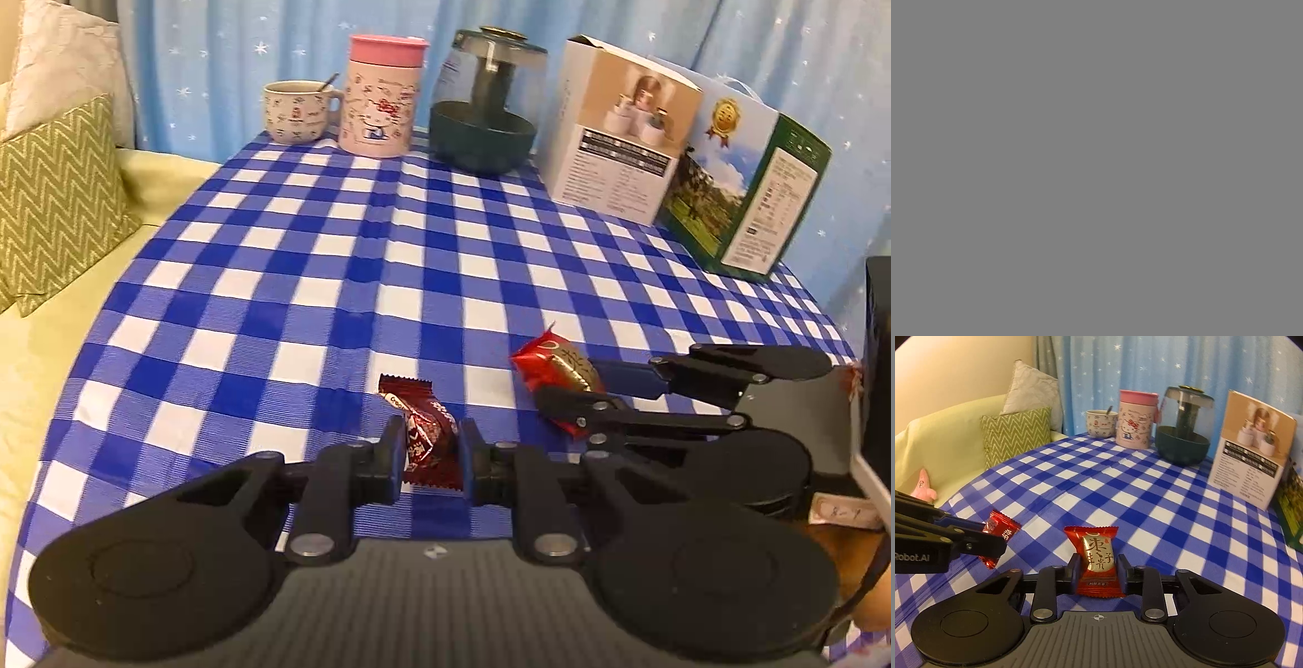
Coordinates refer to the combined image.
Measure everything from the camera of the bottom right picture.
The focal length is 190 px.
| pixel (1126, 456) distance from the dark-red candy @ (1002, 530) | 29.5 cm |
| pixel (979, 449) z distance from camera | 93.4 cm |
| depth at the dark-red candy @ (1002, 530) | 15.1 cm |
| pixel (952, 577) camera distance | 14.9 cm |
